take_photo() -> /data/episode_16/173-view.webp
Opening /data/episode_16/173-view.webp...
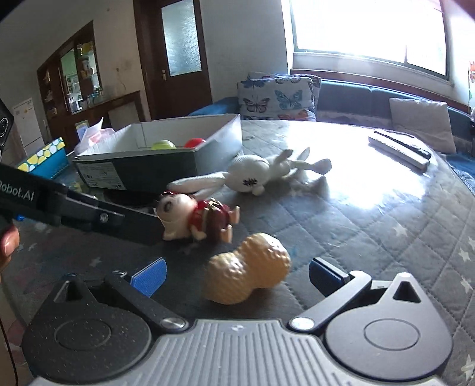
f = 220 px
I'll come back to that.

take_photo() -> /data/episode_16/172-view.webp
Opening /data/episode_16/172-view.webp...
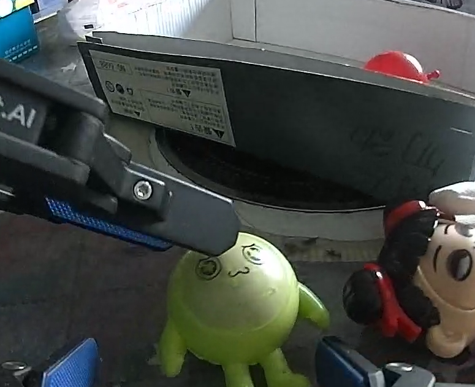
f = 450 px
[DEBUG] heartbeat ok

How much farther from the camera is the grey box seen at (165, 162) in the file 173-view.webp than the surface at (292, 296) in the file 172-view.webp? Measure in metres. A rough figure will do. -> 0.12 metres
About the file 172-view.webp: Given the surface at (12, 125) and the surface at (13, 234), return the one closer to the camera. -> The surface at (12, 125)
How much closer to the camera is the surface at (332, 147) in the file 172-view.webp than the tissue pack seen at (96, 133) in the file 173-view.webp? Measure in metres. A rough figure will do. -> 0.28 metres
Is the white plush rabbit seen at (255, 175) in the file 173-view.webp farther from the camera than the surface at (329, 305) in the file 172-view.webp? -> Yes
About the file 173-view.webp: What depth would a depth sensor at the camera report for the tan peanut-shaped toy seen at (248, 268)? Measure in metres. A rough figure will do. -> 0.16 metres
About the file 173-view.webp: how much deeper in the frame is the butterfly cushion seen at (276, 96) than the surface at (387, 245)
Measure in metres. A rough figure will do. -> 1.31 metres
